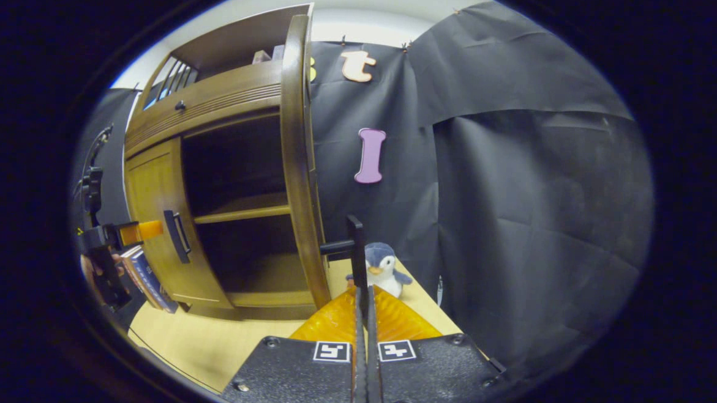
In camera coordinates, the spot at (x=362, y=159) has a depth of 959 mm.
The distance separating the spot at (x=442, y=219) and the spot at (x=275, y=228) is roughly 764 mm.
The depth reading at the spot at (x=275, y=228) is 685 mm.
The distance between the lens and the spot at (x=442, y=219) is 904 mm.
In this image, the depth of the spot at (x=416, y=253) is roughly 1044 mm.
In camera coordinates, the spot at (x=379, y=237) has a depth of 1076 mm.
